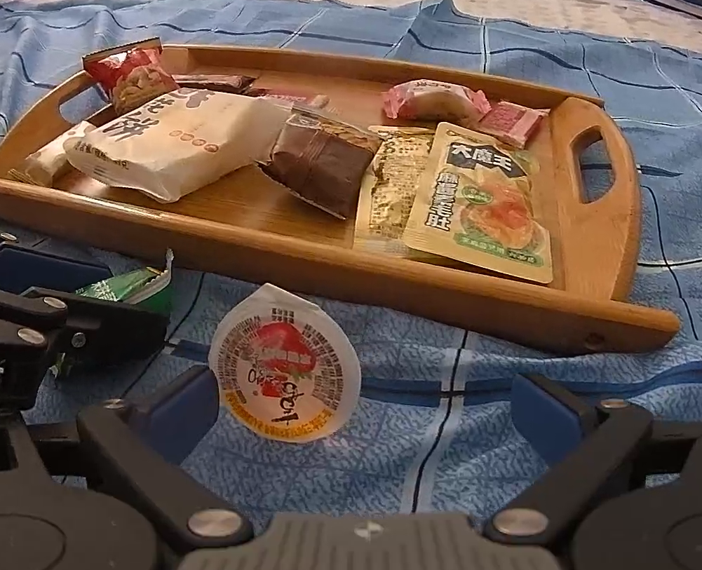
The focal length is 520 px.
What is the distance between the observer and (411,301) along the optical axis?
0.617ft

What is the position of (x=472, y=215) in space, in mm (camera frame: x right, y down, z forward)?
(55, -31, 230)

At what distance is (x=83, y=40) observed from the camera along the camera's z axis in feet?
1.737

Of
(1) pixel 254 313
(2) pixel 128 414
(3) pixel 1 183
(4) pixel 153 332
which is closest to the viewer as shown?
(2) pixel 128 414

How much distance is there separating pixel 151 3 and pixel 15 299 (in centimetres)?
72.1

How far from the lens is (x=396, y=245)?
0.729 ft

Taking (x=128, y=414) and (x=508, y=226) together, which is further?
(x=508, y=226)

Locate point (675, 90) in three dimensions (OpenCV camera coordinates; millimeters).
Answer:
(329, -193, 432)

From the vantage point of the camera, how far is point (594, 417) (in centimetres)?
9.2

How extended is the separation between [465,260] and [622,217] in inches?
2.95

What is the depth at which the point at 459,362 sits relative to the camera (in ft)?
0.562

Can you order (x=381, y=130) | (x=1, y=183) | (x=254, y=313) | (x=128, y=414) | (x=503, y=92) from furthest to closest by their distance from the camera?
(x=503, y=92)
(x=381, y=130)
(x=1, y=183)
(x=254, y=313)
(x=128, y=414)

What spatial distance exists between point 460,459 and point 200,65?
1.281 ft

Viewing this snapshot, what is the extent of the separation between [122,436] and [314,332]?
0.078 metres

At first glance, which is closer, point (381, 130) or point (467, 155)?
point (467, 155)

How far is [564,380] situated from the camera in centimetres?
16.7

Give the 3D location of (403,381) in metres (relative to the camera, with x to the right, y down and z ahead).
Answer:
(0.017, 0.033, 0.174)

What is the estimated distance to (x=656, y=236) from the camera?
0.240 m

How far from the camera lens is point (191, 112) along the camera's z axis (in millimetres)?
271

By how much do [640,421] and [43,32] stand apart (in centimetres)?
78.6

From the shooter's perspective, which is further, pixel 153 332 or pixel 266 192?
pixel 266 192

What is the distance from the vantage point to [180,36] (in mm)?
515

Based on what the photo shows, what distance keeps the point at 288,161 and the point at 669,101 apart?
384mm
